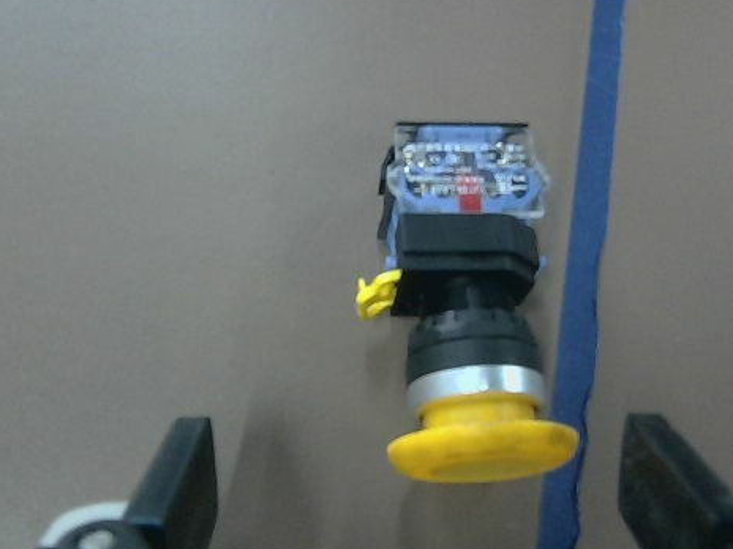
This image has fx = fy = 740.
**The surface at (x=458, y=153) — depth (mm)? Just the number.**
170

**What's the camera's distance to the surface at (x=272, y=163) (mm)? Just the number.**
197

**the camera and the surface at (x=13, y=183) less than 100 millimeters apart?**
No.

**From the surface at (x=458, y=153), how far is the surface at (x=495, y=24) (mm)? Just the number.**
71

